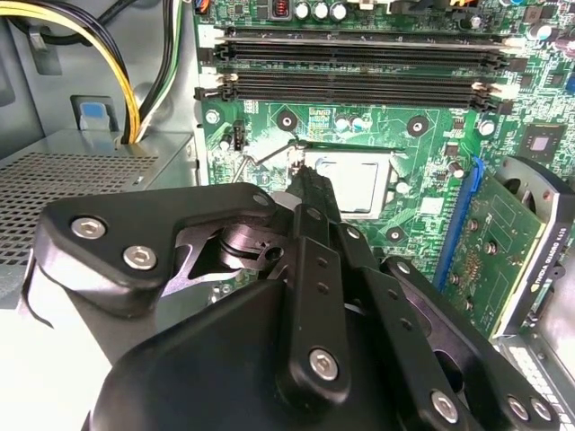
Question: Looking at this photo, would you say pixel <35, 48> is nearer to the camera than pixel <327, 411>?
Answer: No.

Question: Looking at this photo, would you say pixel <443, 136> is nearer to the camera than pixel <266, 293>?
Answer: No.

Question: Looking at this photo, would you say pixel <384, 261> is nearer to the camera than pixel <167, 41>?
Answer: Yes.

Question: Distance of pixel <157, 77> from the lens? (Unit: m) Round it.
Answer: 0.19 m from the camera.

